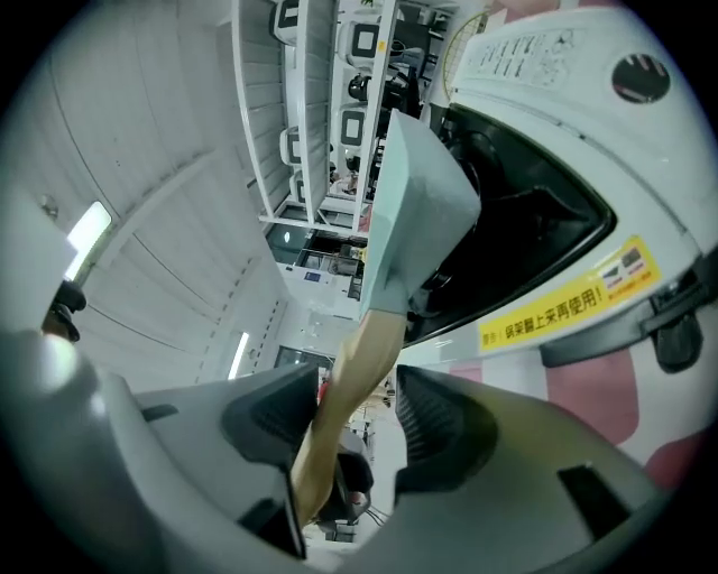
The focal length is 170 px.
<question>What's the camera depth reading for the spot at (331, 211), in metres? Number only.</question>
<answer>6.15</answer>
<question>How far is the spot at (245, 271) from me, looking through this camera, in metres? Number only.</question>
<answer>2.72</answer>
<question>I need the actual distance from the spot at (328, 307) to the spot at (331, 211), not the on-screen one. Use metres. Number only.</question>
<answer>3.79</answer>
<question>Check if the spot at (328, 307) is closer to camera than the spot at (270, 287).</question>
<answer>nope</answer>
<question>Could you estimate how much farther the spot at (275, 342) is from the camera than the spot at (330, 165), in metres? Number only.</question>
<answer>2.58</answer>
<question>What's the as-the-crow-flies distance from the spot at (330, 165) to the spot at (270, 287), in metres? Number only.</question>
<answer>3.24</answer>
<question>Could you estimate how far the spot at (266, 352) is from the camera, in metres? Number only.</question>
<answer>3.83</answer>
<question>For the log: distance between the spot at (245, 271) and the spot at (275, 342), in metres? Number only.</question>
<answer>2.25</answer>
